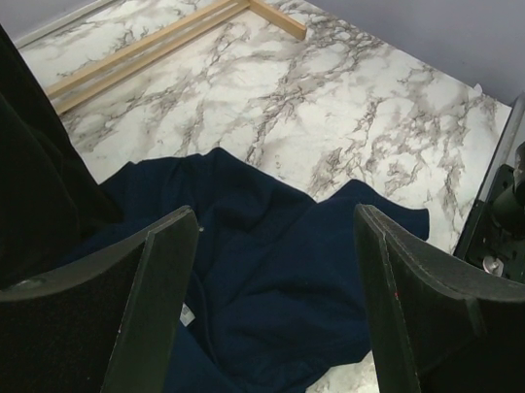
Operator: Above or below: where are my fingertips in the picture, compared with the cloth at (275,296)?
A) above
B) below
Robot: A)
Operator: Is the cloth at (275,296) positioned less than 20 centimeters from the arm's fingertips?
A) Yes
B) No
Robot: B)
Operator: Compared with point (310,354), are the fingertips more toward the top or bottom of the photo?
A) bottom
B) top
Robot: B)
